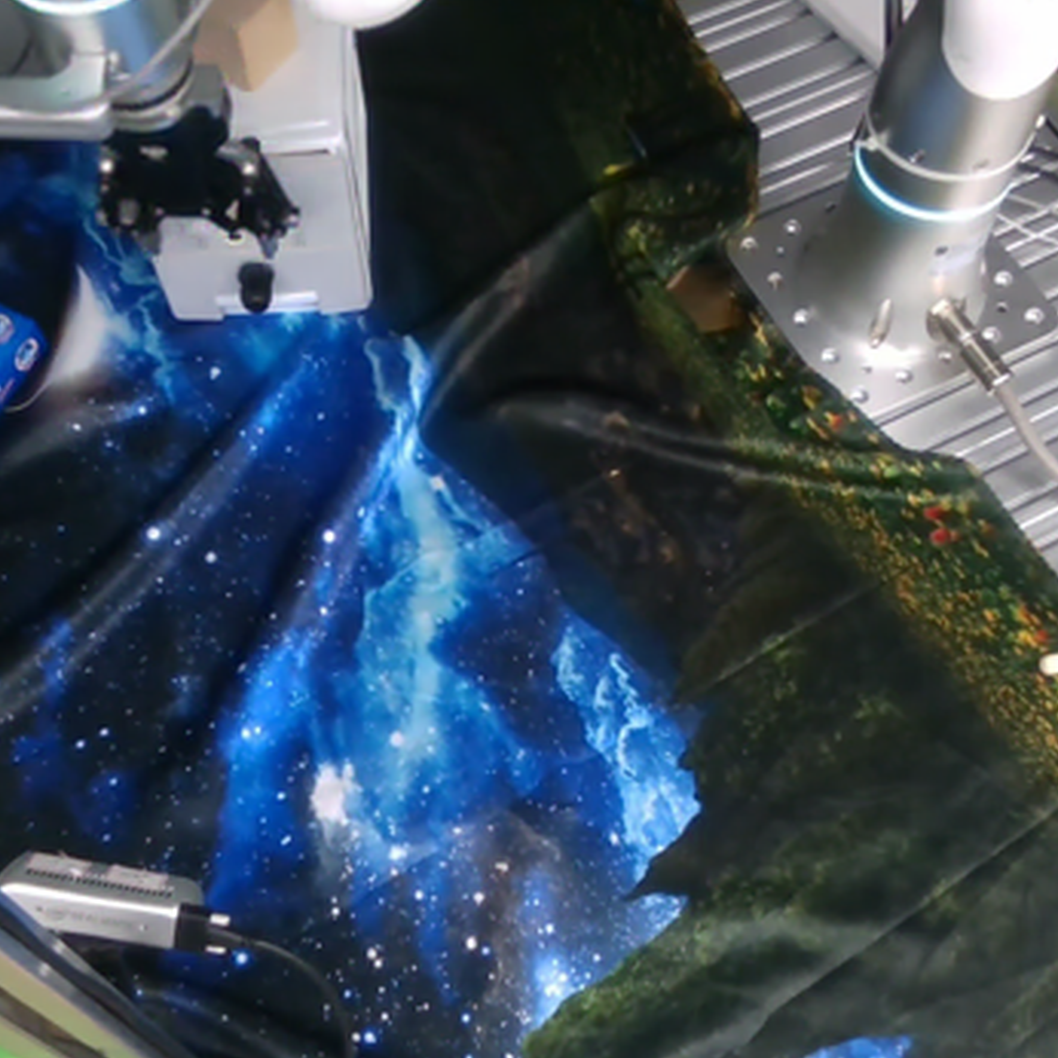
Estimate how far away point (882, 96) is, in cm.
103.4
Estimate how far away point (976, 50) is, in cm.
92.9
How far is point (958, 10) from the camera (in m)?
0.901
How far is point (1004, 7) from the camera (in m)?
0.892
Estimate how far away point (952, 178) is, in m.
1.040
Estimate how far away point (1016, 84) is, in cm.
96.2
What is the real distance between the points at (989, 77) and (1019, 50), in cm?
2.9
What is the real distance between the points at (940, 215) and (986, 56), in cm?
16.0
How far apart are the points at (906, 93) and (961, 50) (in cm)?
7.2
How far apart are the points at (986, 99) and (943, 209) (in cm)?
11.1
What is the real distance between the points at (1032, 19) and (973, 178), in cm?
15.2
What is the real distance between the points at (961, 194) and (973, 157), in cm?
3.8
